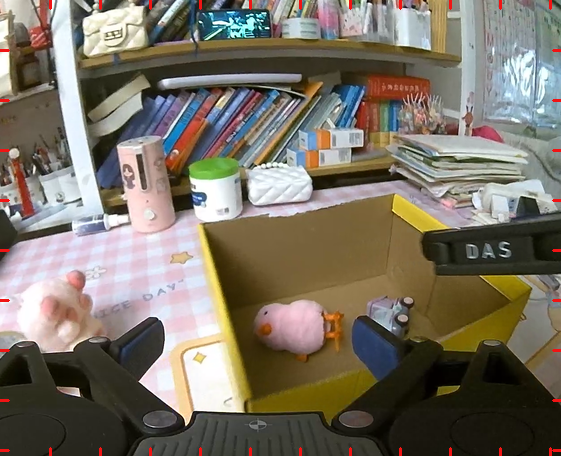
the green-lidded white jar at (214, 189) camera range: 58 cm
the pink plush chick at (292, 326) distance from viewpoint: 31 cm
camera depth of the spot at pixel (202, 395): 28 cm
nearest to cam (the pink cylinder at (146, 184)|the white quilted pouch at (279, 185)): the pink cylinder
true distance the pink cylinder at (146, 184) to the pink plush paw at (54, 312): 33 cm
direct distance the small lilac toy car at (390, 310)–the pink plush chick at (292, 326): 10 cm
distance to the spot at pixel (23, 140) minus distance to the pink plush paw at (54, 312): 47 cm
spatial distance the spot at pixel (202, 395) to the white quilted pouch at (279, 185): 44 cm
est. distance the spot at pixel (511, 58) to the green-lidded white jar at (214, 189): 151 cm
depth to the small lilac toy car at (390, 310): 32 cm
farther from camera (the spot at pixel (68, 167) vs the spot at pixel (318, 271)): the spot at pixel (68, 167)
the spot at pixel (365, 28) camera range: 62 cm
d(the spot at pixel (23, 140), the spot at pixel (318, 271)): 88 cm
